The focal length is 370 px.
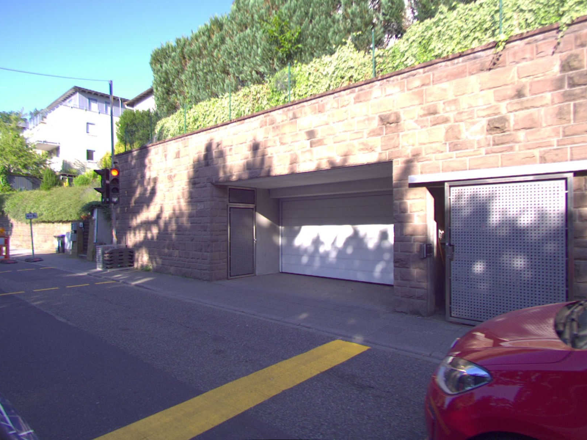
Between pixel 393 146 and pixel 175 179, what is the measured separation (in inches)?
259

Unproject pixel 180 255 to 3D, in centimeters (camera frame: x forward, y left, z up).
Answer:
(1015, 316, -96)

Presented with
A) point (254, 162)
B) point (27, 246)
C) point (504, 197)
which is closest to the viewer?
point (504, 197)

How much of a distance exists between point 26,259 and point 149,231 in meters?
8.59

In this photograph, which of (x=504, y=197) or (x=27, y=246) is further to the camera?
(x=27, y=246)

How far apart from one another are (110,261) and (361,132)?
29.6ft

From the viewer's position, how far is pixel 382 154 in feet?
20.2

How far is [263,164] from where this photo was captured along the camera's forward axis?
7.99 m

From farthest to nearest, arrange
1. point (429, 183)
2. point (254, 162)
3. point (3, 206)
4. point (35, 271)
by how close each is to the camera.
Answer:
point (3, 206), point (35, 271), point (254, 162), point (429, 183)

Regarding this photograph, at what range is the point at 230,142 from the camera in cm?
877

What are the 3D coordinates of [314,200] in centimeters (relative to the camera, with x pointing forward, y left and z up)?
(1022, -59, 55)

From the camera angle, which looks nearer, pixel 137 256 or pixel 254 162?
pixel 254 162

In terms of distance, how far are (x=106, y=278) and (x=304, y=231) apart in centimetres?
564

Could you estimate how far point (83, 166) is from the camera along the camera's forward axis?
125 ft

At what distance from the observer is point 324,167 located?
7.00 metres

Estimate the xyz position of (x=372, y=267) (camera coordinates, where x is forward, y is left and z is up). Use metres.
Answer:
(9.03, -1.93, -1.12)

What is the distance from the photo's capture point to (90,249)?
14.4 m

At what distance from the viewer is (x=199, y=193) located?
958 cm

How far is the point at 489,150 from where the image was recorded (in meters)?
5.10

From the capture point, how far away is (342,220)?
958cm

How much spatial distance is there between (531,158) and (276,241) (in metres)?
7.34

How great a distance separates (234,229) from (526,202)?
22.8 feet

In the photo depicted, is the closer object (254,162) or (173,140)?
(254,162)
